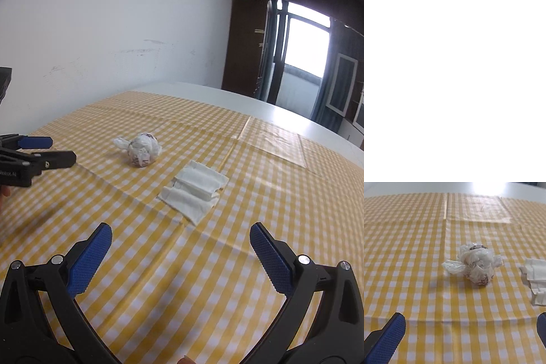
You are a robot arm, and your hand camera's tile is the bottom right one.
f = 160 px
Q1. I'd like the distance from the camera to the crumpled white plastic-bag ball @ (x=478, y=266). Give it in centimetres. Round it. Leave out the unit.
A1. 22

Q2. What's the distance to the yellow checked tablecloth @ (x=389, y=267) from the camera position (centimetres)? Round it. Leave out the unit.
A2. 27

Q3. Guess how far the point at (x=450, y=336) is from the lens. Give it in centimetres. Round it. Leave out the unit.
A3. 19

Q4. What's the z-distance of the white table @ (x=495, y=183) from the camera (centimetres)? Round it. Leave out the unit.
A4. 75

